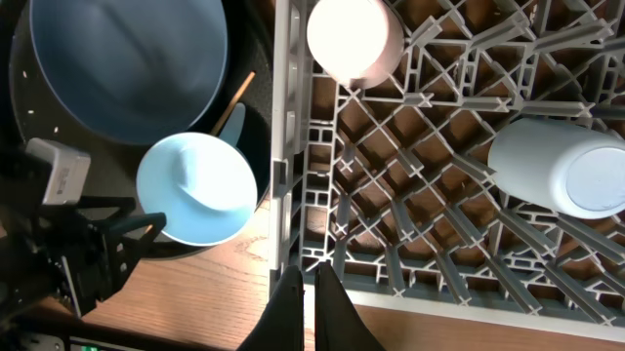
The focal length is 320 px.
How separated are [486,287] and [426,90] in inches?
8.79

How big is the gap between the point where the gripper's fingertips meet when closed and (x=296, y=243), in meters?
0.266

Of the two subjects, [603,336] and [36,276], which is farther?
[603,336]

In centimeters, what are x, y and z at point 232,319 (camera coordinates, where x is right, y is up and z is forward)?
(-10.0, -19.0, 41.3)

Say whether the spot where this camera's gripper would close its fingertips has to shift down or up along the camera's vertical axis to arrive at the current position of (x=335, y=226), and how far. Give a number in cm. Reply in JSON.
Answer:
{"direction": "down", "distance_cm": 2.4}

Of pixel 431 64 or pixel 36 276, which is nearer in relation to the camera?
pixel 36 276

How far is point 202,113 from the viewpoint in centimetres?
29.9

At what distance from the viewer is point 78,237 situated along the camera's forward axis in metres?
0.245

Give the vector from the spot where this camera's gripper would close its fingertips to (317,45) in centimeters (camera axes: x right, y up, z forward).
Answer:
(0.6, 12.6, 12.9)

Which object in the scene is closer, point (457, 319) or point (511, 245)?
point (511, 245)

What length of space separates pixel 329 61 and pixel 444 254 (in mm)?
229

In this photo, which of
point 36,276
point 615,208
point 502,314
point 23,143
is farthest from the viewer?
point 23,143

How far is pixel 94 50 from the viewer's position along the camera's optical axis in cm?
34.5

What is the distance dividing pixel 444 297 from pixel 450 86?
21.7cm

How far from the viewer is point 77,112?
32.3 centimetres

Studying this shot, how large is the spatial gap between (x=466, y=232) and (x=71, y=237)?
31.2 cm

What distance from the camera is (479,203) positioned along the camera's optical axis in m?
0.324

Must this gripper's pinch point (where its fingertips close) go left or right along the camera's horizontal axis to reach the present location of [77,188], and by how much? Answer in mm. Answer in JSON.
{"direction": "left", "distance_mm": 176}

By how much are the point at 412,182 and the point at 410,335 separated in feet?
0.624

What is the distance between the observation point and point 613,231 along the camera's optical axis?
29.7cm

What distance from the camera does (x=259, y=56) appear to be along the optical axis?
1.061 feet

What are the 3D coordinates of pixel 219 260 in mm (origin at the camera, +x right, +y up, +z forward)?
(-113, -108, 395)

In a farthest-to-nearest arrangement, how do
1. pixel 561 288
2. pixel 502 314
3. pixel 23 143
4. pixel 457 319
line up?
pixel 23 143
pixel 457 319
pixel 502 314
pixel 561 288

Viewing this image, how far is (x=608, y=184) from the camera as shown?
0.674 feet

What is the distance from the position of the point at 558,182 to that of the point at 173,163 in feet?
1.123

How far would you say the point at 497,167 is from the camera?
0.272m

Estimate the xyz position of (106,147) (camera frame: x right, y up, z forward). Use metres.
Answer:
(-0.243, 0.032, 0.378)
